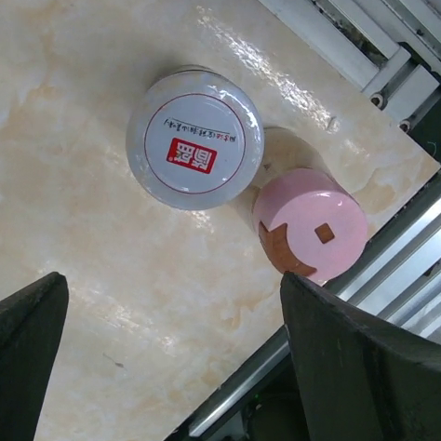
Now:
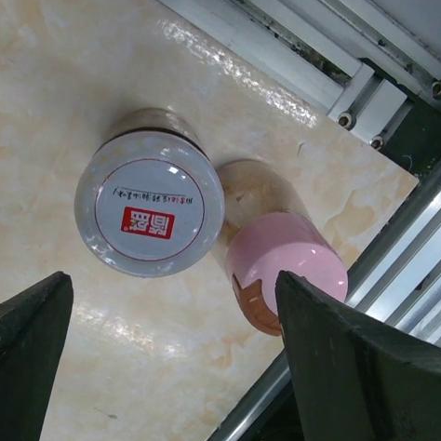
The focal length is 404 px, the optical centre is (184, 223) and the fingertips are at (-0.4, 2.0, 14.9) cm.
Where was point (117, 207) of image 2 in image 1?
[166, 137]
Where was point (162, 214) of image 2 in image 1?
[206, 149]
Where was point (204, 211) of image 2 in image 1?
[244, 151]
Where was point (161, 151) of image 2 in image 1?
[214, 88]
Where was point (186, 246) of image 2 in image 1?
[223, 182]
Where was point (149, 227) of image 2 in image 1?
[192, 160]
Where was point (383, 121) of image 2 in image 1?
[413, 106]
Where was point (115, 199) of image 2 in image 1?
[165, 129]
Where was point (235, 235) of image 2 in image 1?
[261, 192]
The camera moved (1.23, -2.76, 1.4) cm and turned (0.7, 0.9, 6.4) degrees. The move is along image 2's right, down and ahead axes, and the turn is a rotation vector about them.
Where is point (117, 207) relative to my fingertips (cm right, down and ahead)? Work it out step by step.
Same point in image 1: (166, 137)
Lens distortion: small
Corrected for the turn = (166, 137) rotated by (-0.7, -0.9, -6.4) degrees = (151, 145)
Parallax in y = 145 - 207 = -62 px
Pixels from centre = 145 - 223 = -78 px
Depth = (focal length * move down - pixels from centre * move ahead) / parallax = (404 * (-2.76) - (-78) * 1.4) / (-62) = (-1115.04 - (-109.2)) / (-62) = -1005.84 / (-62) = 16.2 cm
Right of the camera = (x - centre x) * depth / focal length = (117 - 184) * 16.2 / 404 = -2.7 cm
Down from the camera = (y - centre y) * depth / focal length = (207 - 223) * 16.2 / 404 = -0.6 cm
Offset = (right, down, depth) - fingertips = (-2.7, -0.6, 16.2) - (-0.4, 2.0, 14.9) = (-2.3, -2.6, 1.3) cm
Between the fingers? no
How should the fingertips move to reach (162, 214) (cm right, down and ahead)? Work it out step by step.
Same point in image 1: (206, 149)
Lens distortion: small
Corrected for the turn = (206, 149) rotated by (-0.7, -0.9, -6.4) degrees = (192, 152)
Parallax in y = 152 - 214 = -62 px
Pixels from centre = 152 - 223 = -71 px
Depth = (focal length * move down - pixels from centre * move ahead) / parallax = (404 * (-2.76) - (-71) * 1.4) / (-62) = (-1115.04 - (-99.4)) / (-62) = -1015.64 / (-62) = 16.4 cm
Right of the camera = (x - centre x) * depth / focal length = (162 - 184) * 16.4 / 404 = -0.9 cm
Down from the camera = (y - centre y) * depth / focal length = (214 - 223) * 16.4 / 404 = -0.4 cm
Offset = (right, down, depth) - fingertips = (-0.9, -0.4, 16.4) - (-0.4, 2.0, 14.9) = (-0.5, -2.4, 1.5) cm
Between the fingers? no
